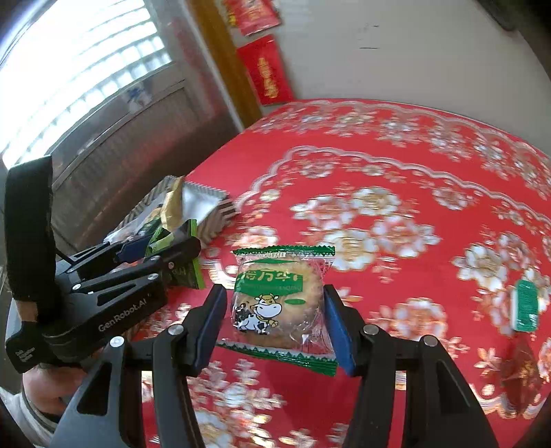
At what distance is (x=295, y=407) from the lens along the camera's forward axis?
0.415ft

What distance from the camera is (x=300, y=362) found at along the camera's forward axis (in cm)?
8.3

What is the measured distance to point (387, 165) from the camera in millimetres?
270

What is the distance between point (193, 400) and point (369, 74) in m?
0.720

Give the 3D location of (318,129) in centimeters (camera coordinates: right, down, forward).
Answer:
(9.5, -21.9, 40.5)

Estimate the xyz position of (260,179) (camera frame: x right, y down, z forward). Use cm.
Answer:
(-2.1, -8.6, 33.7)

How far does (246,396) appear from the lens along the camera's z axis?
14.2 cm

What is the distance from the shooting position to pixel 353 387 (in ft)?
0.408

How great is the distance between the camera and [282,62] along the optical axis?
20.36 inches

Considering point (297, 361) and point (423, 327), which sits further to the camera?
point (423, 327)

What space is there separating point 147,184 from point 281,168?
1.535 feet

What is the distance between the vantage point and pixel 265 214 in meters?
0.279

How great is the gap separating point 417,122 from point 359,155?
0.660 ft

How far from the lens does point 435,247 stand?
6.74 inches

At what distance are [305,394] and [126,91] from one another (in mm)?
743

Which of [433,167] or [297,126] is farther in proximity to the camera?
[297,126]

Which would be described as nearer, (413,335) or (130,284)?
(130,284)
